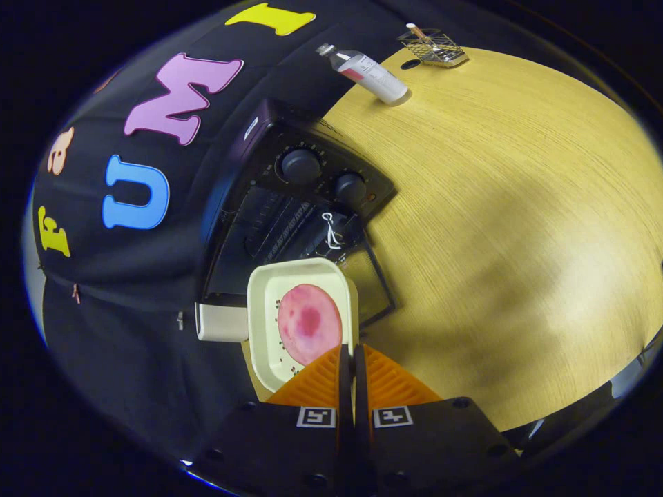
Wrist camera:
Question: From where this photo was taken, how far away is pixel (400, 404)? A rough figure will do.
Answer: 3 inches

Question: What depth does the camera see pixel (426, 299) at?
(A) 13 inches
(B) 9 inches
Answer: B

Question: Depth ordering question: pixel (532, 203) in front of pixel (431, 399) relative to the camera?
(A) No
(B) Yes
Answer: A

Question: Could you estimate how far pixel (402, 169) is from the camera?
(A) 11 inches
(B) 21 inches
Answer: A

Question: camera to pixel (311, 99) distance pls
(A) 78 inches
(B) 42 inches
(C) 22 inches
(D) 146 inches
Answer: C

